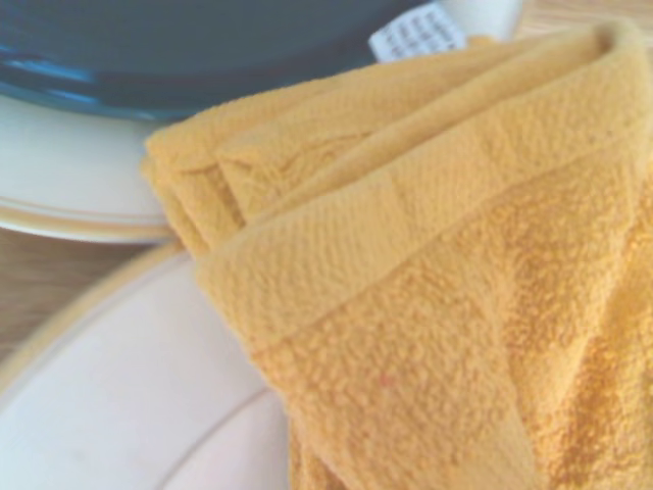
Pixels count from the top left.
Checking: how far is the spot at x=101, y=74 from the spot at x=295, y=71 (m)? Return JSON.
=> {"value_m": 0.052}
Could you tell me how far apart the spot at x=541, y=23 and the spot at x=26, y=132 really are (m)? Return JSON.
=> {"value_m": 0.176}
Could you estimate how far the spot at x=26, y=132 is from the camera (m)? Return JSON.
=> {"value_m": 0.156}
